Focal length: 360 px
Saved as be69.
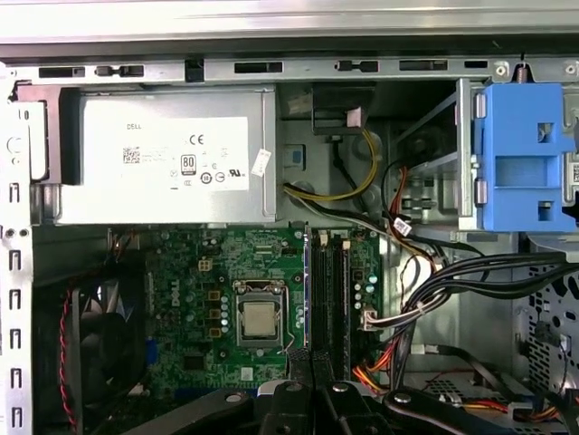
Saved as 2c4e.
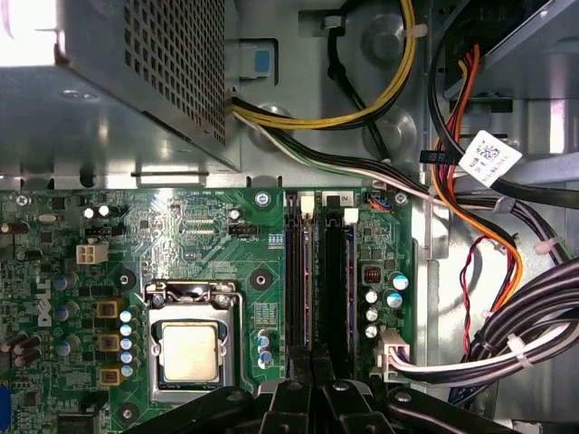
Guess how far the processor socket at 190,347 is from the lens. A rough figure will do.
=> 19 centimeters.
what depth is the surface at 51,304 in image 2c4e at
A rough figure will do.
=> 20 centimeters.
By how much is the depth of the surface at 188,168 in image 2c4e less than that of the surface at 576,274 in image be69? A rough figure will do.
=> 12 centimeters.
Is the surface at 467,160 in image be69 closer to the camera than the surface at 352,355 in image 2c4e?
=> No.
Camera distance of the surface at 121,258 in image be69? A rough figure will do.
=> 30 centimeters.
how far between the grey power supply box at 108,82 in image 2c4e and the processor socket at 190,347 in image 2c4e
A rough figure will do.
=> 16 centimeters.
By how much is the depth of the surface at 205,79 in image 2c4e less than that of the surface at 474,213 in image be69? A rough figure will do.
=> 8 centimeters.
